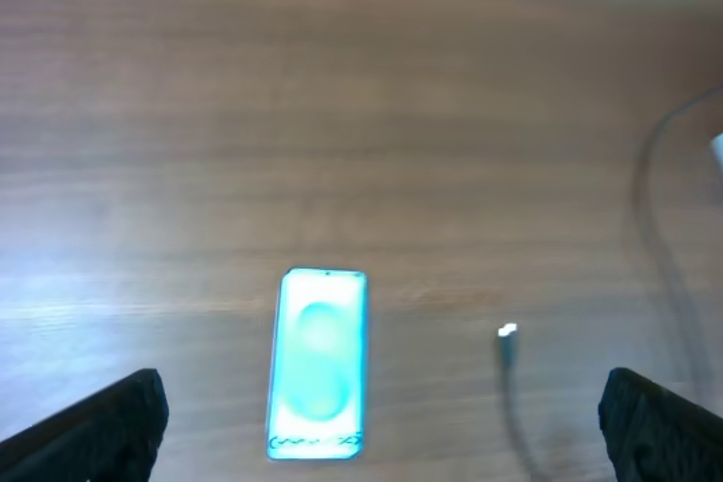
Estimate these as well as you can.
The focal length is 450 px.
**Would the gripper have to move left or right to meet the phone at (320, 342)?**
left

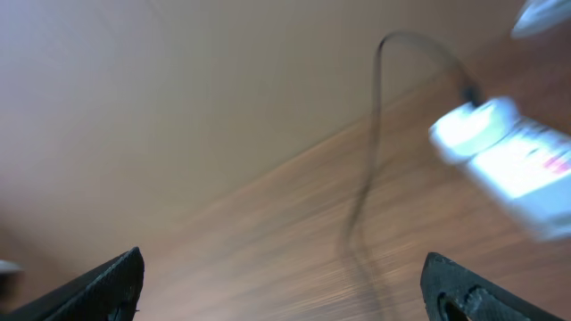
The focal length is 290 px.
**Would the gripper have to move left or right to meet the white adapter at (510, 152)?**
right

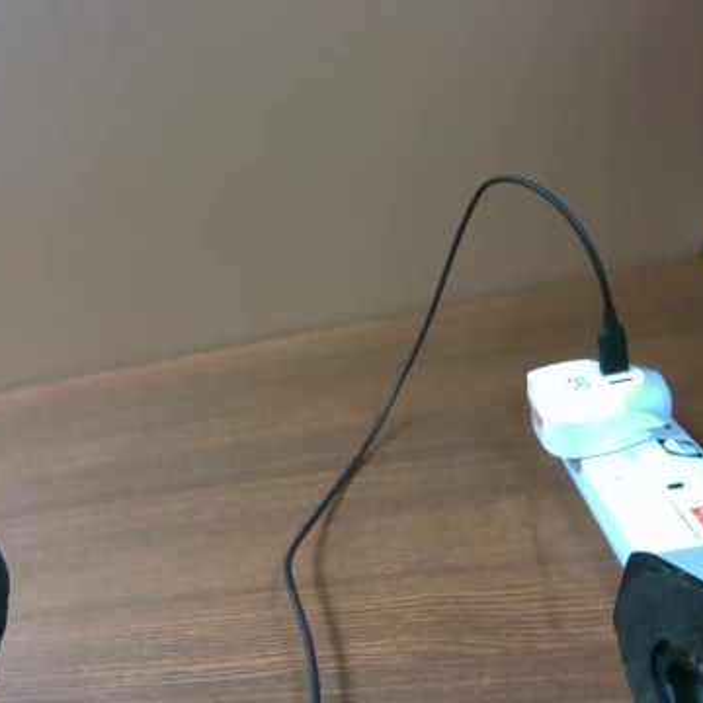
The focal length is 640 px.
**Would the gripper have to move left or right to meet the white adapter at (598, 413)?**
right

